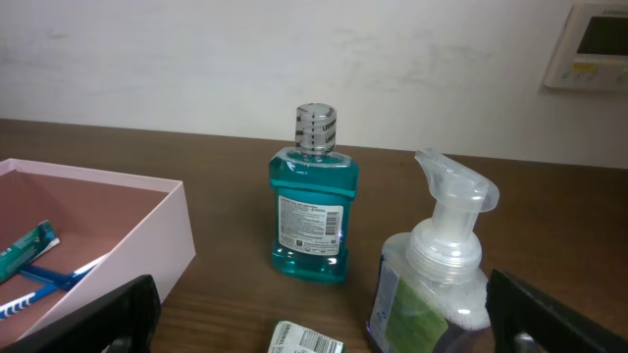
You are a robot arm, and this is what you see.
What's the remaining forward stroke to the toothpaste tube @ [40, 239]? Answer in cm. 19.5
Would the teal bottle remain out ahead of the end effector after it moves 7.8 cm forward? Yes.
How far left/right must the TCP travel to sit in line with the toothpaste tube @ [40, 239]? Answer in cm. Count right as positive. -28.1
